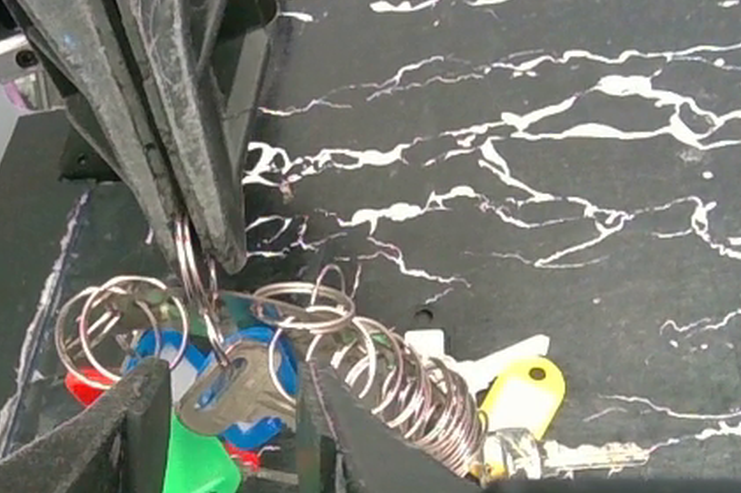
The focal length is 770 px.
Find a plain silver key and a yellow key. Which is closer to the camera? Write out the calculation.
Plain silver key: pixel (233, 397), depth: about 16.6 cm
Yellow key: pixel (528, 388), depth: about 26.6 cm
Compare the depths: 16.6 < 26.6
Answer: plain silver key
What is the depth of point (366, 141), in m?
0.354
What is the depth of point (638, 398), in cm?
25.4
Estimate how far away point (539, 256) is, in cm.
29.4
